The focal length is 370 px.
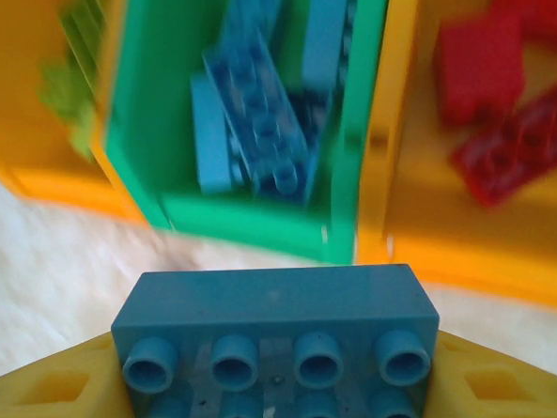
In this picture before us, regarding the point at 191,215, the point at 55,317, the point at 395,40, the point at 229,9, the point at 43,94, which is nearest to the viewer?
the point at 395,40

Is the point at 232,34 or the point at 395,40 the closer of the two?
the point at 395,40

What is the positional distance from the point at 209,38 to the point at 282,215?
11.9 centimetres

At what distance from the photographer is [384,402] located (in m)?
0.075

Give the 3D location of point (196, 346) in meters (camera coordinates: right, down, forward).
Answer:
(-0.016, 0.027, 0.072)

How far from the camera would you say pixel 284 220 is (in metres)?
0.183

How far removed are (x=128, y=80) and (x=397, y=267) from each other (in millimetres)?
150

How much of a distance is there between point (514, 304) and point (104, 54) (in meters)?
0.241

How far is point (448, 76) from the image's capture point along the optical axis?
6.62 inches

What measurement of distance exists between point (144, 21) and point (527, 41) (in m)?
0.188

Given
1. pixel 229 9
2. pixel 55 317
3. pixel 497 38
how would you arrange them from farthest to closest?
1. pixel 55 317
2. pixel 229 9
3. pixel 497 38

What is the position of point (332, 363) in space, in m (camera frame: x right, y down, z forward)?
(0.011, 0.031, 0.073)

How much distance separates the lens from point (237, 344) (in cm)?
6.9

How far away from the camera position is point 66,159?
10.82 inches

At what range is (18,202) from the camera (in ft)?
0.997

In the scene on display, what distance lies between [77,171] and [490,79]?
24.5 cm

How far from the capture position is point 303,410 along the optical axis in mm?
75

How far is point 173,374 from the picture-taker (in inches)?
2.76

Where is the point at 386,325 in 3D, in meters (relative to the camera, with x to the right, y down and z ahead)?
(0.021, 0.022, 0.071)

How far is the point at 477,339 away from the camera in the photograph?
194 millimetres

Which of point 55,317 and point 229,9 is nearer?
point 229,9

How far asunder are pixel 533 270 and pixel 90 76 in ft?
0.836

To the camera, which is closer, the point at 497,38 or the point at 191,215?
the point at 497,38
